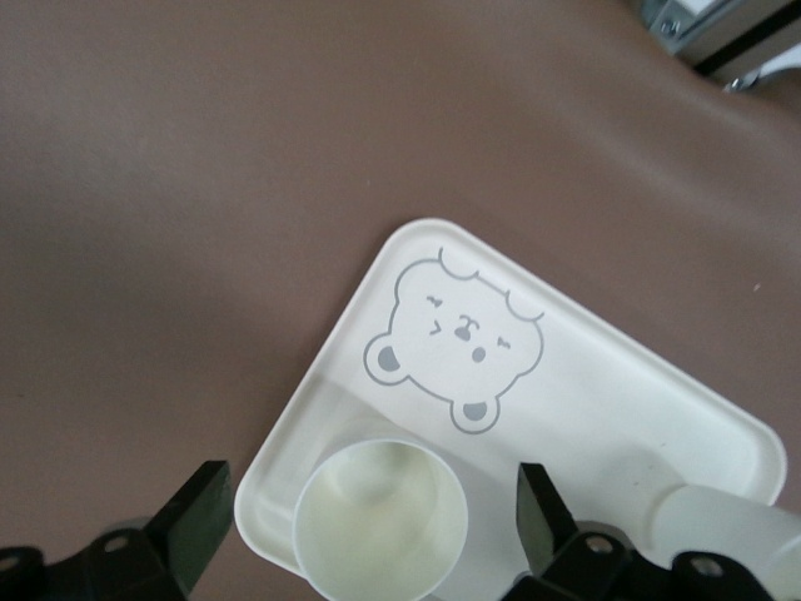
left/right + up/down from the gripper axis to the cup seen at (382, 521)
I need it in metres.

left: 0.002m and down: 0.067m

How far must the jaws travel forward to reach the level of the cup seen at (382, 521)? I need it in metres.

0.100m

